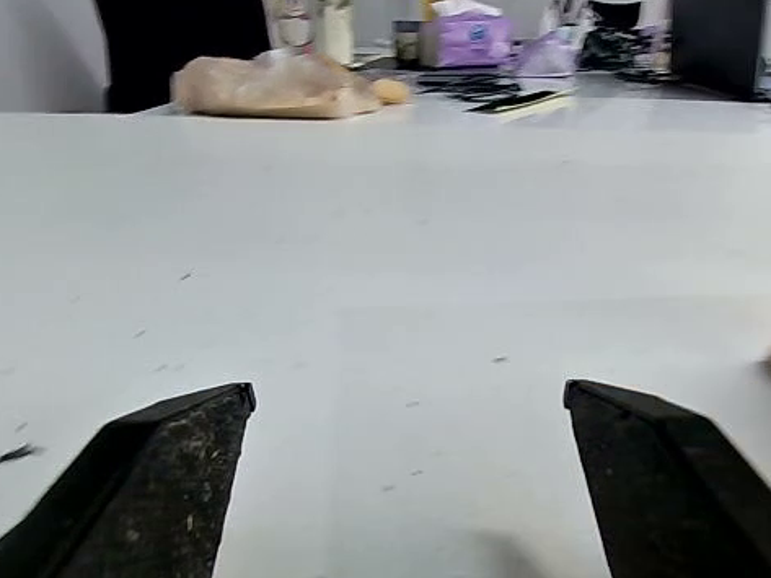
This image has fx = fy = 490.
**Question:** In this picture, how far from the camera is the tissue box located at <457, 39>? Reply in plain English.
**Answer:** The camera sees the tissue box located at <457, 39> at a depth of 79.7 cm.

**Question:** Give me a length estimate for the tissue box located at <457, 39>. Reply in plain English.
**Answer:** The span of the tissue box located at <457, 39> along its longest direction is 15.0 cm.

